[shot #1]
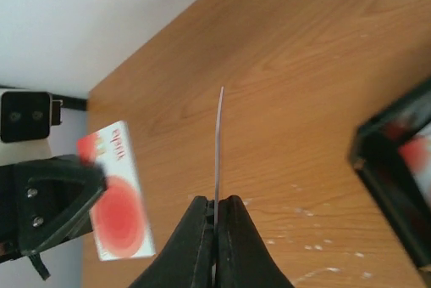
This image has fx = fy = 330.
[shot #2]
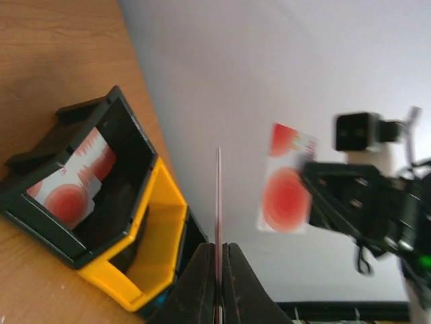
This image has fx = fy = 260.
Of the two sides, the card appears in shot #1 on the left.
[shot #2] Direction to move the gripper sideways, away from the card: left.
